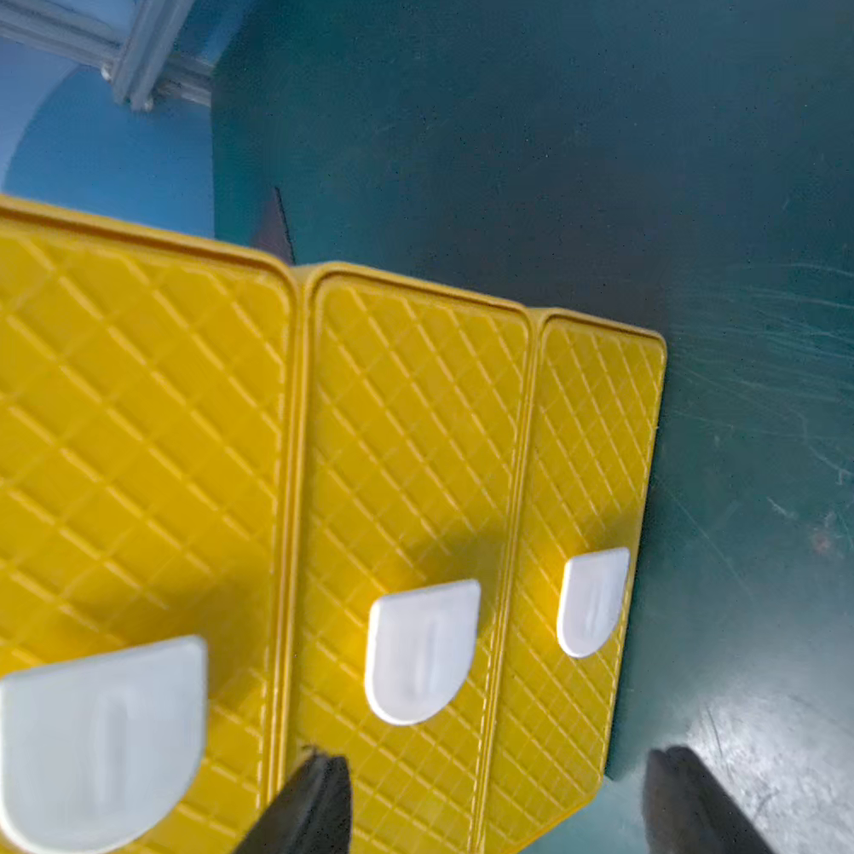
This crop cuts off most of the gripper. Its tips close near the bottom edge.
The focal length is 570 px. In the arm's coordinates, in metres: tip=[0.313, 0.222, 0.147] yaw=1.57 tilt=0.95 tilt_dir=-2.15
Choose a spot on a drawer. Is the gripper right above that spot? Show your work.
Drawer: at (52, 381)
Where the gripper would land: (827, 643)
Error right in the picture ≈ -0.059 m
Error up in the picture ≈ 0.065 m
Picture right, in the arm's axes = (cos(yaw), sin(yaw)) = (cos(1.57), sin(1.57)) = (0.001, 1.000)
Picture up, in the arm's axes = (-sin(yaw), cos(yaw)) = (-1.000, 0.001)
Move = error right × picture right + error up × picture up = -0.059 × (0.001, 1.000) + 0.065 × (-1.000, 0.001) = (-0.065, -0.059) m
Goal = tip + move = (0.313, 0.222) + (-0.065, -0.059) = (0.248, 0.163) m
Distance to move = √((-0.065)² + (-0.059)²) = 0.088 m
Lined up (within 0.02 m)? 0.088 ≥ 0.02, so no
